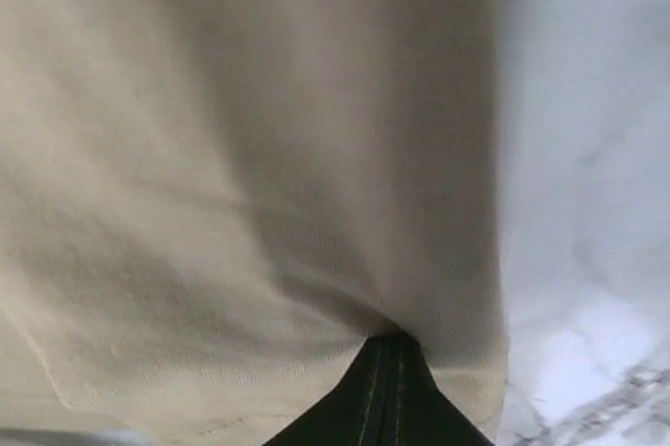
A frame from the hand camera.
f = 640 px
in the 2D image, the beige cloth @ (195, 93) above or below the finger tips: above
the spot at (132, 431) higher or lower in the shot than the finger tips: lower
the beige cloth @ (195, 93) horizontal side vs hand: left
